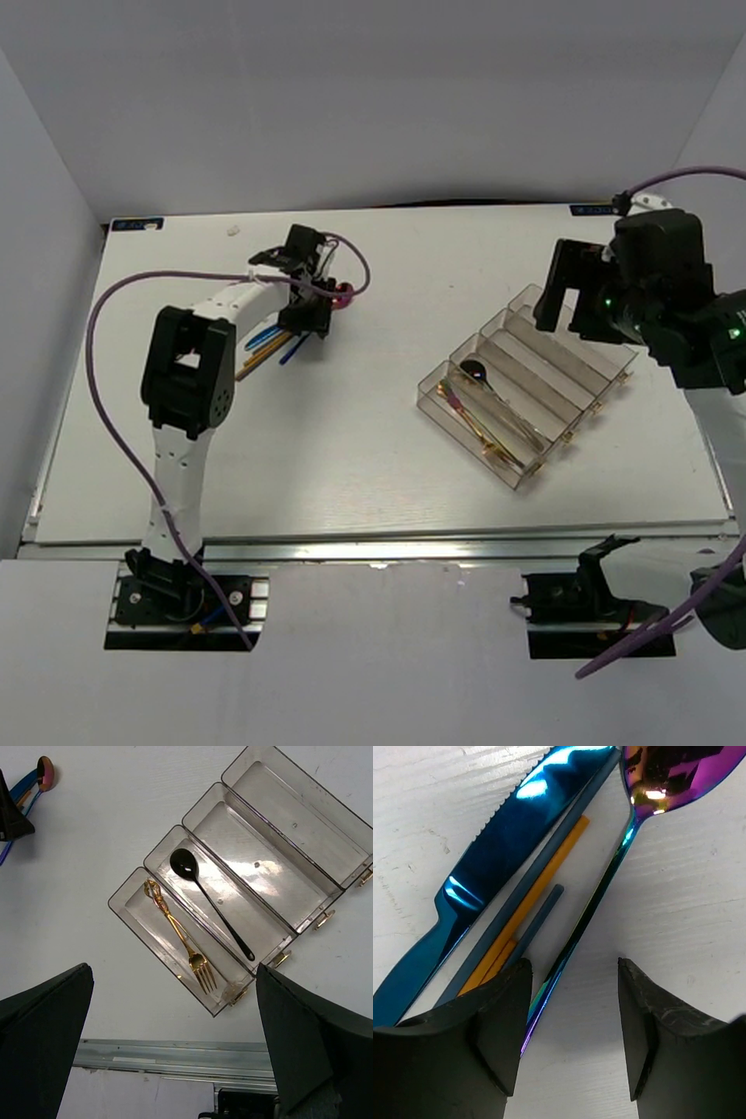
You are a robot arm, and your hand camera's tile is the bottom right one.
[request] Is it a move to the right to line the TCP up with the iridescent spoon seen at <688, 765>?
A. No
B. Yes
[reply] B.
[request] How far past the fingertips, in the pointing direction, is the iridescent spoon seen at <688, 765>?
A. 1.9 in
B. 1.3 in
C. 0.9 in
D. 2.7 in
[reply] B.
